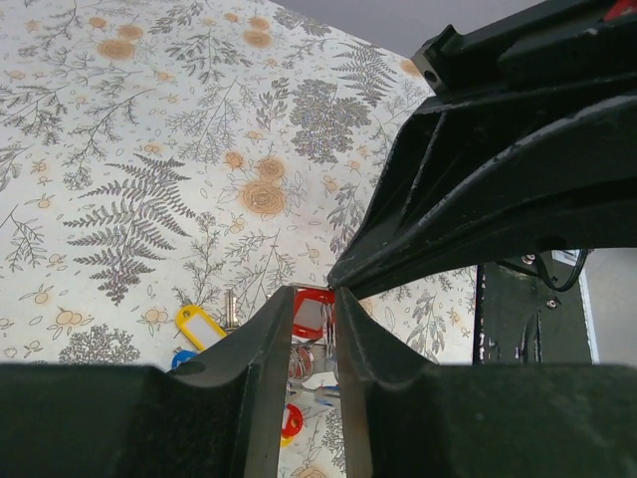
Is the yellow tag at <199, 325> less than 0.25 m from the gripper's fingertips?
Yes.
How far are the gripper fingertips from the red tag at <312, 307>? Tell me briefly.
roughly 0.03 m
